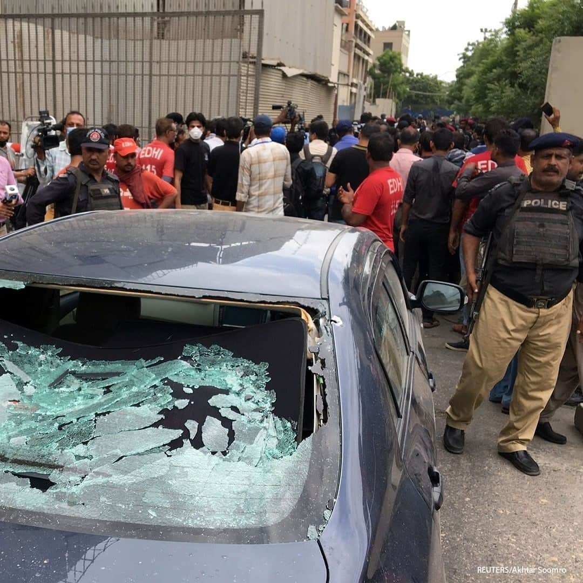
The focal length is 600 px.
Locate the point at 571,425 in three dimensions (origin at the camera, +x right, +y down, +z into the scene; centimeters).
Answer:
(191, 91, 411)

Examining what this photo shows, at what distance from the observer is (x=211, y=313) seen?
247 centimetres

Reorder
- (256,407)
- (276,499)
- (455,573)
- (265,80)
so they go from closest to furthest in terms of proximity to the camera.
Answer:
(276,499)
(256,407)
(455,573)
(265,80)

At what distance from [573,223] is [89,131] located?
309cm

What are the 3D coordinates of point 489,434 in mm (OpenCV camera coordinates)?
(1277, 921, 3893)

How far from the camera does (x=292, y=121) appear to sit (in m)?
8.46

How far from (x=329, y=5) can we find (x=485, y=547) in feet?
61.9

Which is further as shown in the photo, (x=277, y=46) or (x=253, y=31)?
(x=277, y=46)

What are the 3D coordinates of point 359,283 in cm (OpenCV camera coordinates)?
(22, -3, 193)

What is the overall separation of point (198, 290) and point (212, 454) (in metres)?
0.48

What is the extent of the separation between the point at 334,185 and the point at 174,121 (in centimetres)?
255

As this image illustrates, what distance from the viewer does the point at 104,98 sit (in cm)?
928

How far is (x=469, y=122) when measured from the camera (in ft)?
55.7

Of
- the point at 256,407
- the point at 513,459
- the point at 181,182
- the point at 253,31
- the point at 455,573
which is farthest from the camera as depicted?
the point at 253,31

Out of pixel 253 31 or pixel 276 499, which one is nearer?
pixel 276 499

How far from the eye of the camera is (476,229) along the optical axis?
3.47 meters

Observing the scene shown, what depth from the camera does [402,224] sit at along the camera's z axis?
5871 millimetres

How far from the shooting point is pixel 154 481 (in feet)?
4.64

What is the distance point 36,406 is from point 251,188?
161 inches

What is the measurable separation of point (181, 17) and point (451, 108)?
6940cm

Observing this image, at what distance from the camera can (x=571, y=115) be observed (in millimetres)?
10078

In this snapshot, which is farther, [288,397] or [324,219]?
[324,219]

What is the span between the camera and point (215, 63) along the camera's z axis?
9414 mm
